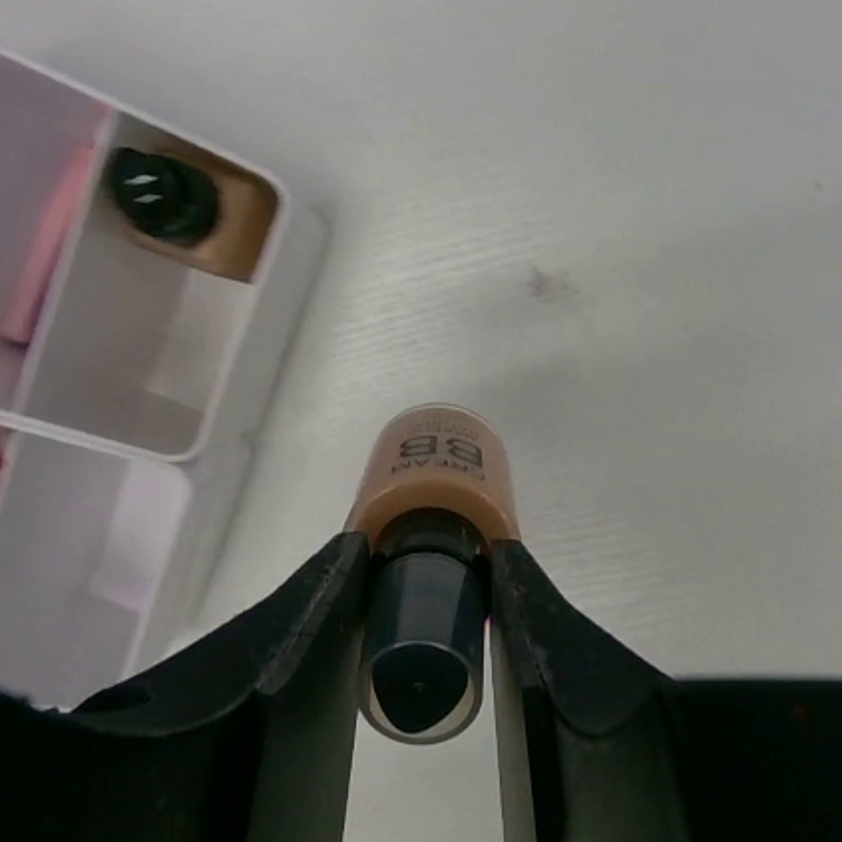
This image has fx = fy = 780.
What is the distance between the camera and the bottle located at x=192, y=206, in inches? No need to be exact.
approximately 8 in
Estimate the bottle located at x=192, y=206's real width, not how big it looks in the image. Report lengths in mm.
approximately 32 mm
